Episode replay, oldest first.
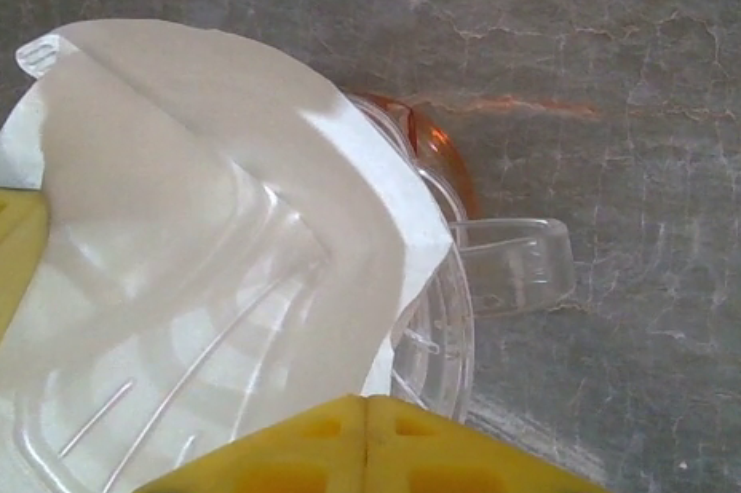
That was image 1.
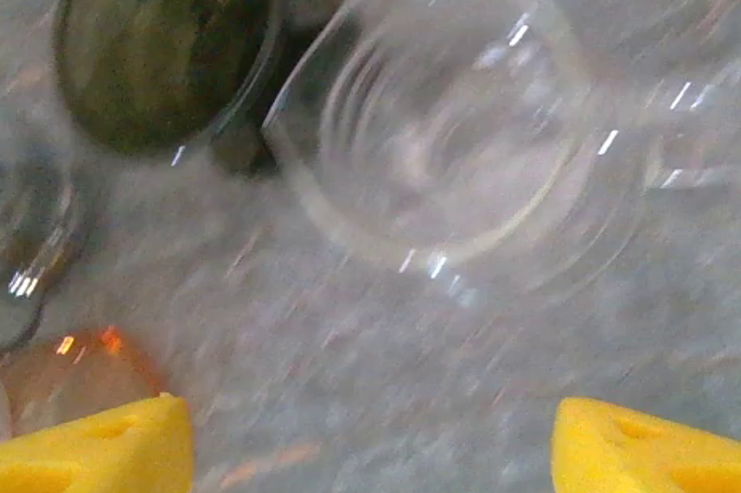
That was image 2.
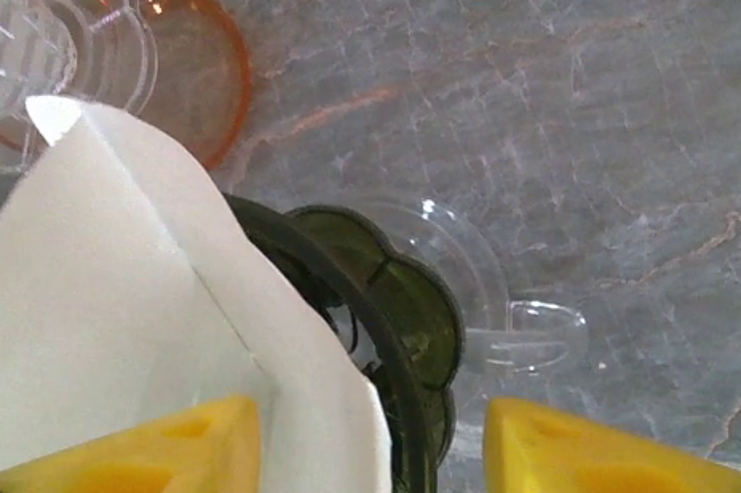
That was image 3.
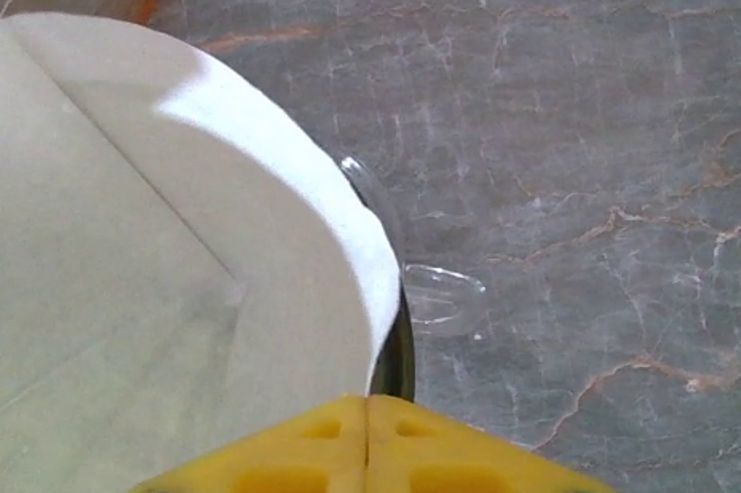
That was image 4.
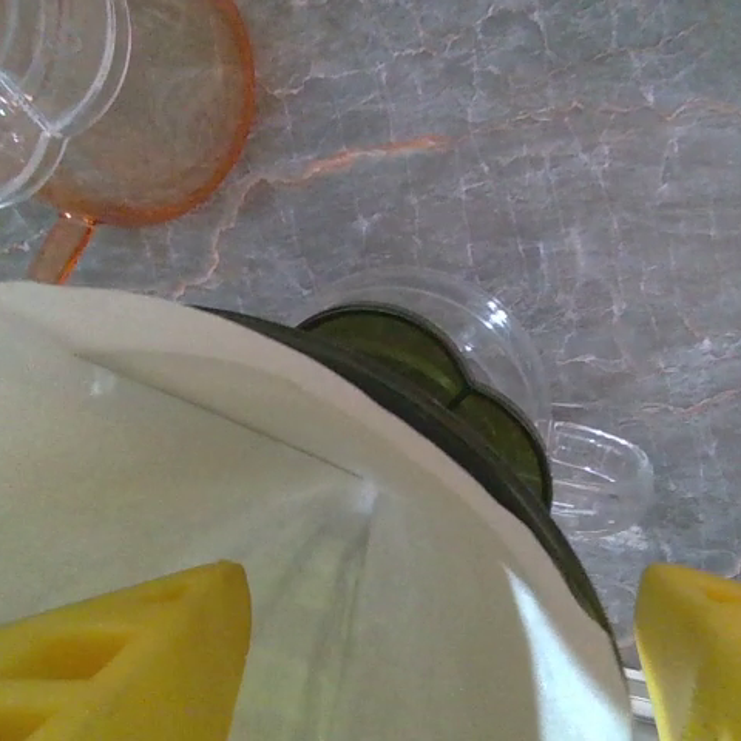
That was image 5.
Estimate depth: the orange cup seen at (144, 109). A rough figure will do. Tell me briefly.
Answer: 0.23 m.
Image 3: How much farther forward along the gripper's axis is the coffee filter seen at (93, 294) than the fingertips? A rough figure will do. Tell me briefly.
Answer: About 0.02 m along the axis.
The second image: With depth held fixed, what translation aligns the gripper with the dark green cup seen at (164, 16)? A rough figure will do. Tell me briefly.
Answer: Go 0.09 m left and 0.02 m up.
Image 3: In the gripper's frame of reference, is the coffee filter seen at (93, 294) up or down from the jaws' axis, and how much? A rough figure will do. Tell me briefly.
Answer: 0.01 m up in the tool frame.
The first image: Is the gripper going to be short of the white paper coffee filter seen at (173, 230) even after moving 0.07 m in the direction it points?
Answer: No.
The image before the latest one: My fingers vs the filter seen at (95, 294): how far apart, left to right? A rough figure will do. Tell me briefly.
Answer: Close to 0.06 m left.
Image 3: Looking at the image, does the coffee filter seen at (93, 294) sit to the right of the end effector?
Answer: No.
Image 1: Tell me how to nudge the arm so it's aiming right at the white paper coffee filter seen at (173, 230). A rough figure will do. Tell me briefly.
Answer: Jog 0.04 m left and 0.01 m up.
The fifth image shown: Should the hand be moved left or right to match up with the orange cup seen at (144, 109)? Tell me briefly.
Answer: My answer: left.
